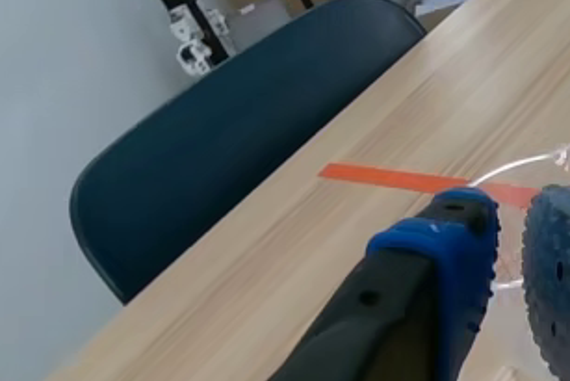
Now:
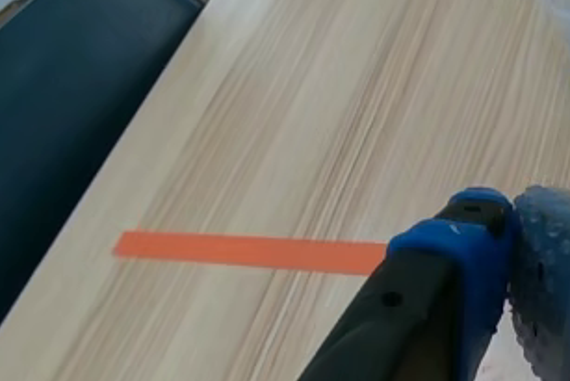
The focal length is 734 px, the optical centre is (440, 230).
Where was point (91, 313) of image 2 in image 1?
[295, 206]
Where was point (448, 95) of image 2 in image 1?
out of view
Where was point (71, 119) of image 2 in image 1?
[314, 93]
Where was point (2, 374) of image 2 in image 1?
[228, 234]
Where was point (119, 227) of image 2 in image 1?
[327, 160]
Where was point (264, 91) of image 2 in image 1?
[451, 89]
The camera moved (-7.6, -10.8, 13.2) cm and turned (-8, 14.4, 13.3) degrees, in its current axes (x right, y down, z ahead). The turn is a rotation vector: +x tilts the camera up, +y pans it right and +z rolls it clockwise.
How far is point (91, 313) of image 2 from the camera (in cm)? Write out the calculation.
Same point in image 1: (295, 206)
Lens distortion: small
With the camera's turn undone = (295, 206) rotated by (8, -14.4, -13.3) degrees = (73, 157)
Shift in y = 157 - 313 = -156 px
Pixels from centre = 157 - 230 = -73 px
Depth = (focal length × move down - pixels from centre × move ahead) / shift = (734 × (-10.8) - (-73) × 13.2) / (-156) = (-7927.2 - (-963.6)) / (-156) = -6963.6 / (-156) = 44.6 cm
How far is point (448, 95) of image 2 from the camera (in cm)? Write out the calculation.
Same point in image 1: out of view, so can't triangulate
Depth by eye ≈ 43.6 cm
